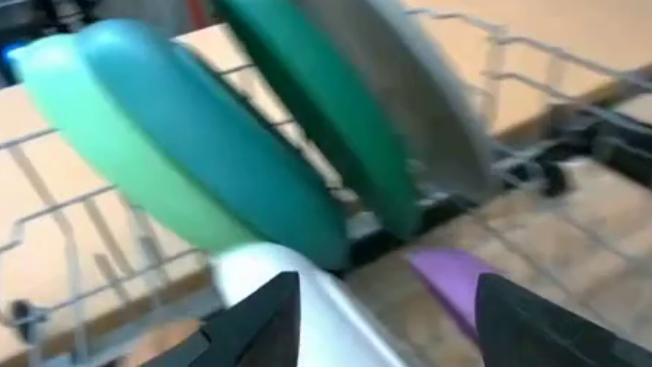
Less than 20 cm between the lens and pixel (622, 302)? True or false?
False.

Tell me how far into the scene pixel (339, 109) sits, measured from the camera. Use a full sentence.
Pixel (339, 109) lies at roughly 27 cm from the camera.

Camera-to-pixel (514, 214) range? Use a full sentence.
The estimated depth of pixel (514, 214) from the camera is 48 cm.

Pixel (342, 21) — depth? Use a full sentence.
The estimated depth of pixel (342, 21) from the camera is 32 cm.

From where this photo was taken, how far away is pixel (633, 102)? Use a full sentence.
In camera coordinates, pixel (633, 102) has a depth of 62 cm.

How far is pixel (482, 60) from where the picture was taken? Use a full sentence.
Pixel (482, 60) appears at a camera distance of 77 cm.

